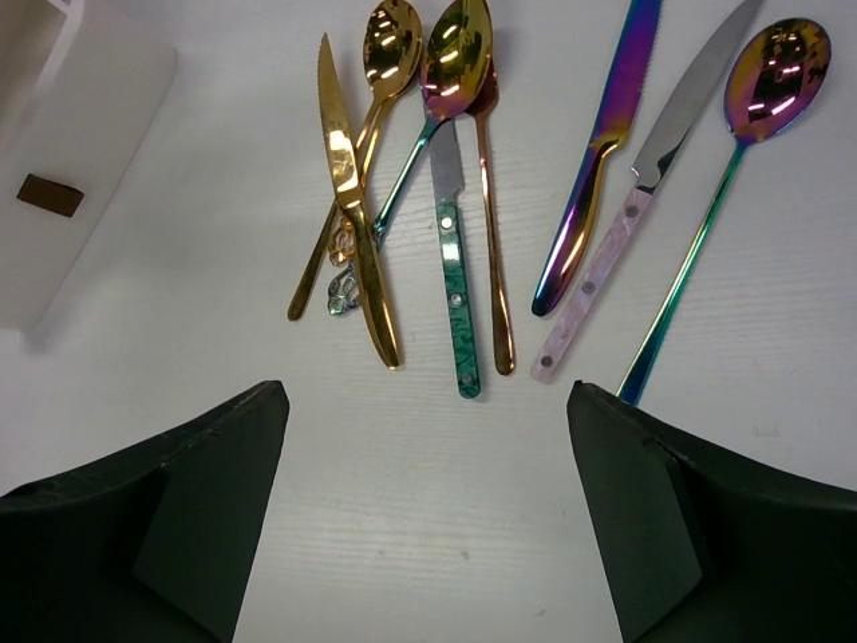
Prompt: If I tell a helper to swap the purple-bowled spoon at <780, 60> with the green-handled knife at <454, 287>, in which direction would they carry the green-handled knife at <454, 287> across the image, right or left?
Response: right

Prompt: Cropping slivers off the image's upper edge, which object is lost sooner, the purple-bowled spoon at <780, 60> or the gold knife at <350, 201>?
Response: the purple-bowled spoon

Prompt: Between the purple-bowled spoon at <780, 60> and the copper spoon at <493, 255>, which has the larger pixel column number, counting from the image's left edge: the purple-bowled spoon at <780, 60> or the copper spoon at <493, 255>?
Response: the purple-bowled spoon

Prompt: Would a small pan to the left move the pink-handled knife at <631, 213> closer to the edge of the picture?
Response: yes

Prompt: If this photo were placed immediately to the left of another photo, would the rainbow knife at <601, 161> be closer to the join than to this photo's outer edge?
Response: yes

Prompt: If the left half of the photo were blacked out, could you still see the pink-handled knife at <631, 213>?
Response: yes

